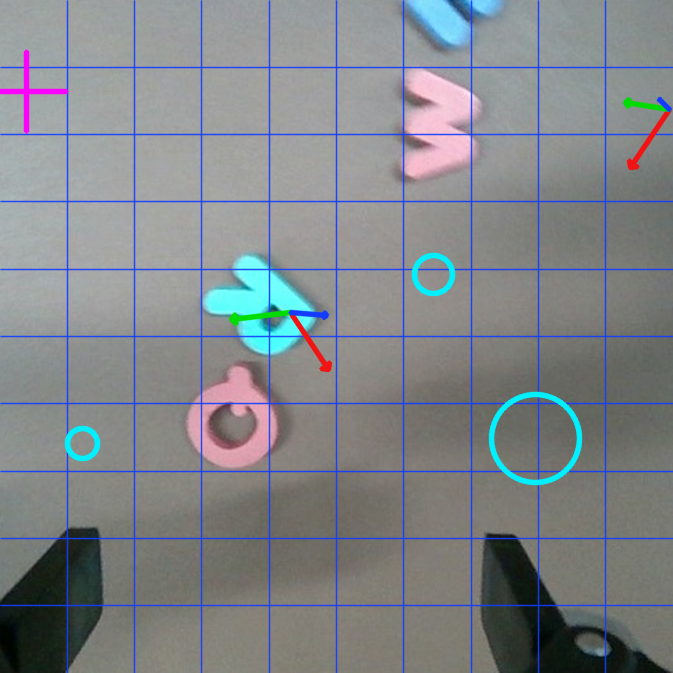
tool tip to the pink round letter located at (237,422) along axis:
3 inches
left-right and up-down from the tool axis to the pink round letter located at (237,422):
1 inch to the left, 1 inch up
